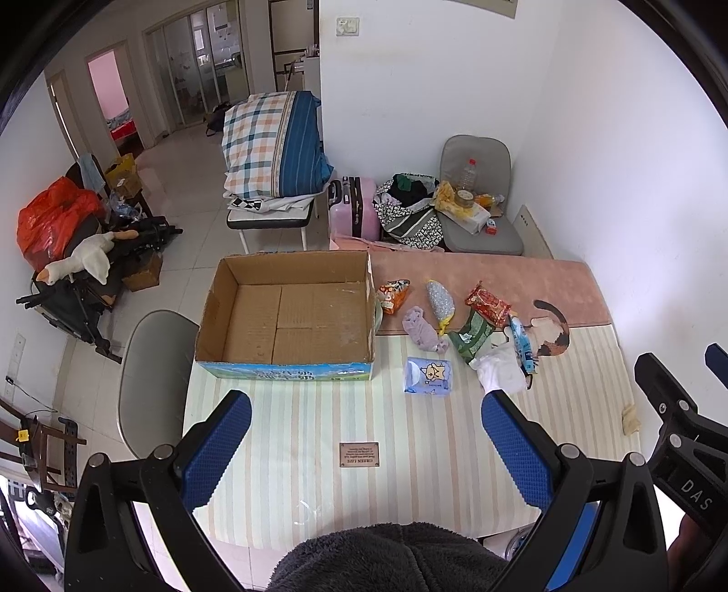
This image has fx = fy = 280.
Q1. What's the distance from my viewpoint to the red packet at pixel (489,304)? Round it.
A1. The red packet at pixel (489,304) sits about 24 in away.

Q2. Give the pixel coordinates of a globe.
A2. I can't see the globe here.

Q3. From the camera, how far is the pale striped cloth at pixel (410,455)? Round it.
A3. The camera is 19 in from the pale striped cloth at pixel (410,455).

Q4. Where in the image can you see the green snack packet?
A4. (470,335)

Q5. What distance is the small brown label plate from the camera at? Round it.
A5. 19 in from the camera.

